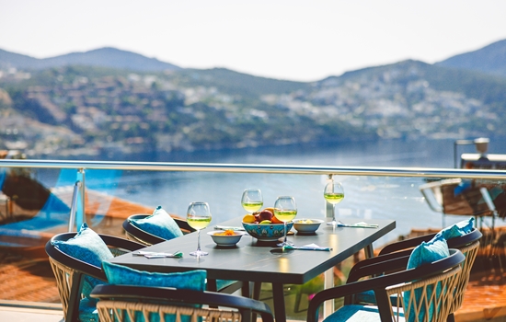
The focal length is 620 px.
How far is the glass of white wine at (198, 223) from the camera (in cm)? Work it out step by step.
Edges: (199, 201), (199, 256)
Actual size ≈ 21.6 cm
Size in pixels = 256 − 201 = 55 px
Depth = focal length × actual size ÷ size in pixels = 620 × 21.6 ÷ 55 = 243.5 cm
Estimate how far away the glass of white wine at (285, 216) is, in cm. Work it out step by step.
Edges: (284, 196), (287, 244)
Actual size ≈ 20.4 cm
Size in pixels = √((287 − 284)² + (244 − 196)²) = 48 px
Depth = focal length × actual size ÷ size in pixels = 620 × 20.4 ÷ 48 = 263.5 cm
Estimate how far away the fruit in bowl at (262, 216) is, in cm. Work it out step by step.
Edges: (242, 221), (282, 221)
Actual size ≈ 17.3 cm
Size in pixels = 282 − 242 = 40 px
Depth = focal length × actual size ÷ size in pixels = 620 × 17.3 ÷ 40 = 268.1 cm
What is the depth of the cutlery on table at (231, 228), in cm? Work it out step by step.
Edges: (213, 227), (244, 229)
Actual size ≈ 15.1 cm
Size in pixels = √((244 − 213)² + (229 − 227)²) = 31 px
Depth = focal length × actual size ÷ size in pixels = 620 × 15.1 ÷ 31 = 302.0 cm
